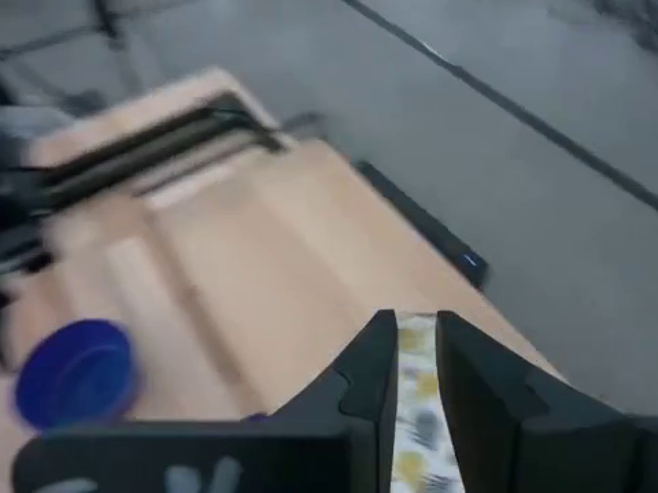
the spot at (225, 255) compared to the spot at (499, 275), nearer - the spot at (225, 255)
the spot at (520, 247) compared to the spot at (407, 400), nearer - the spot at (407, 400)
the spot at (450, 52) compared to the spot at (225, 307), nearer - the spot at (225, 307)
Euclidean distance the spot at (225, 255) to the spot at (499, 275) - 1.1 meters
3D distance between the spot at (520, 247) and the spot at (407, 400) - 1.1 meters
estimated 3D distance, the spot at (505, 125) to the spot at (225, 307) - 1.5 meters
the spot at (505, 125) range from camera - 1.6 meters
